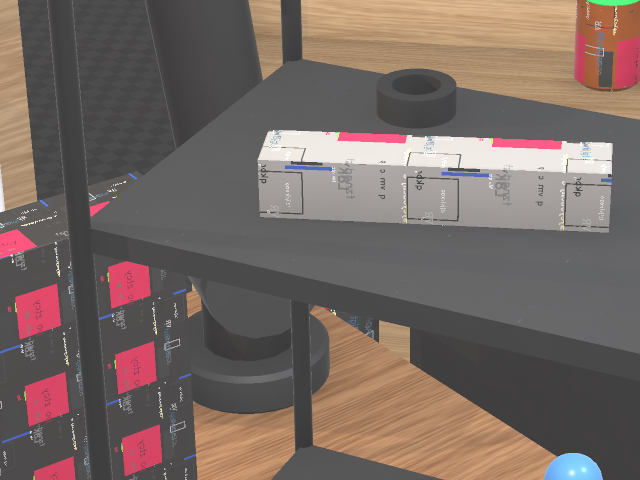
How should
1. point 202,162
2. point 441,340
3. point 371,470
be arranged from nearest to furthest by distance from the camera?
point 202,162 < point 371,470 < point 441,340

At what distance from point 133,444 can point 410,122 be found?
0.964 feet

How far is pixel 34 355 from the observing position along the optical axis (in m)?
1.304

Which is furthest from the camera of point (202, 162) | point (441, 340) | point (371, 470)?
point (441, 340)

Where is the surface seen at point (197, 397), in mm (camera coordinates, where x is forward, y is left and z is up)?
(1622, 97, -125)

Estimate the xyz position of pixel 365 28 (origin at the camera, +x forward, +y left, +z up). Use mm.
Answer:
(2575, -57, 267)

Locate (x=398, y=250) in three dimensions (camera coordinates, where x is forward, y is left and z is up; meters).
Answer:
(1.153, -0.044, -0.006)

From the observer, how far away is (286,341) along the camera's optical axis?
163.0cm

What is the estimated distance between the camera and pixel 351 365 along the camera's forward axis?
5.504ft

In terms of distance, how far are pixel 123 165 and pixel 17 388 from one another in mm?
2339

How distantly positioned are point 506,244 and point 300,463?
0.421m

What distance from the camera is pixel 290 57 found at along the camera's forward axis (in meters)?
1.392

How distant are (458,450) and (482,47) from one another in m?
1.071

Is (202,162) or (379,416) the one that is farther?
(379,416)

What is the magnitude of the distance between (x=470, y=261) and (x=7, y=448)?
36.0 cm

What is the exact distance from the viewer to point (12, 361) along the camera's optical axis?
1.296 m

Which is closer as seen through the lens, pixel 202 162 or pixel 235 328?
pixel 202 162

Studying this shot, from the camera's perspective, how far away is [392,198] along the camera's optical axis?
117.3cm

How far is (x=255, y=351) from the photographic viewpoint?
161.7cm

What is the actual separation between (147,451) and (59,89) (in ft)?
1.113

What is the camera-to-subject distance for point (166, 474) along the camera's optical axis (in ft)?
4.619

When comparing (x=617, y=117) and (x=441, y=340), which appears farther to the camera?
(x=441, y=340)

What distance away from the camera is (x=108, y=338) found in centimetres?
133.3
